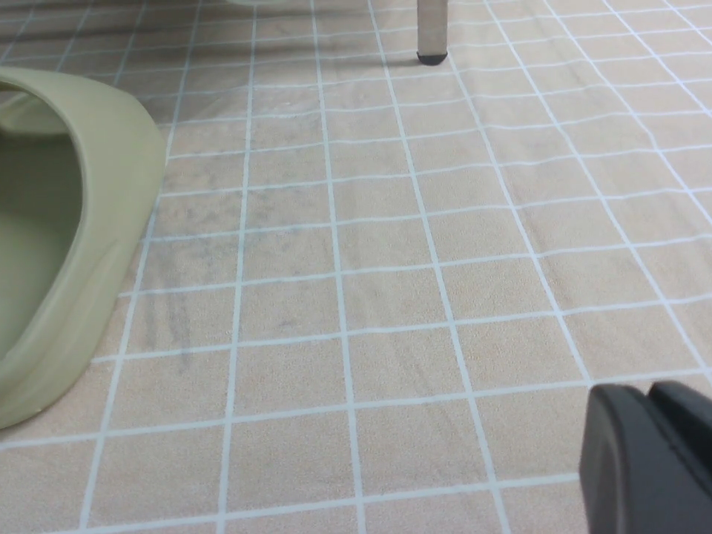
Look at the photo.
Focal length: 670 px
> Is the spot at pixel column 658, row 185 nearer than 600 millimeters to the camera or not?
yes
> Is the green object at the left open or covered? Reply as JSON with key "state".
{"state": "open"}
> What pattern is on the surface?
It has a grid of pale lines on a tan background.
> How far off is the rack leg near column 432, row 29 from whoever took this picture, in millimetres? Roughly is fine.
around 468 millimeters
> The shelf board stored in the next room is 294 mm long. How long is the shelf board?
294 mm
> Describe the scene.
A pale tan surface with a grid of light lines fills most of the view. A smooth, dull green object with a curved rim and a hollow inside is cut off at the left edge, and a leg-like post with a dark tip stands at the top. Dark gripper fingers show at the lower right.
